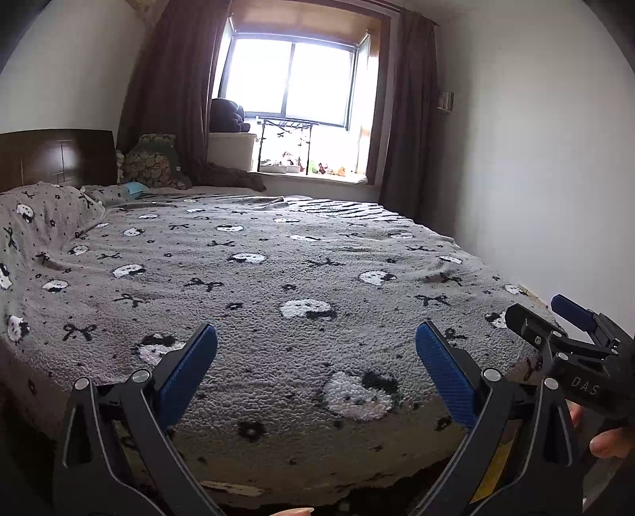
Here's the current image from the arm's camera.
Q1. distance from camera to the spot at pixel [285, 221]?
a) 1.59 m
b) 2.76 m
c) 0.91 m
d) 0.52 m
A1. c

Q2. Which is nearer to us in this shot, the spot at pixel [369, 370] or the spot at pixel [381, 200]?
a) the spot at pixel [369, 370]
b) the spot at pixel [381, 200]
A2. a

Q3. the camera and the spot at pixel [263, 75] less than 3 m apart?
a) No
b) Yes
A3. b

Q4. what is distance of the spot at pixel [448, 228] to the camera
a) 3.76 m
b) 1.75 m
c) 2.57 m
d) 1.20 m
A4. b

Q5. Is the spot at pixel [141, 188] more in the foreground than the spot at pixel [149, 319]?
a) Yes
b) No
A5. b

Q6. Find the real distance, not the image one, between the spot at pixel [381, 200] and the spot at pixel [448, 228].
a) 0.59 m
b) 0.39 m
A6. a

